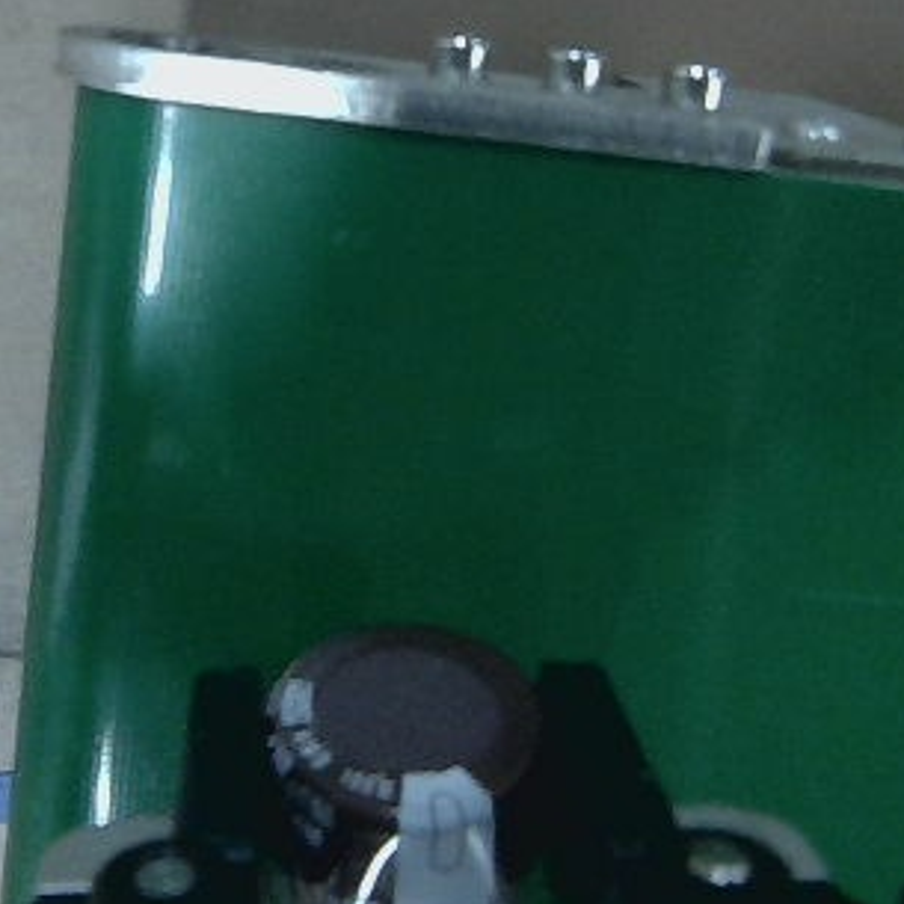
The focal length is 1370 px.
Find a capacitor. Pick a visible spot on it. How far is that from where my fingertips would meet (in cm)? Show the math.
Where the fingertips would meet: pixel (395, 752), depth ≈ 16.0 cm
Capacitor: pixel (404, 727), depth ≈ 13.7 cm
Ahead = object depth − fingertip depth = 13.7 − 16.0 = -2.3 cm
Right of the fingertips ≈ -0.1 cm
Down from the fingertips ≈ -1.1 cm
Total distance = √(ahead² + right² + down²) = √((-2.3)² + (-0.1)² + (-1.1)²) = 2.6 cm
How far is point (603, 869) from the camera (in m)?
0.120
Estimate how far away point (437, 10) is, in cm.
22.4
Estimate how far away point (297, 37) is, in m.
0.224
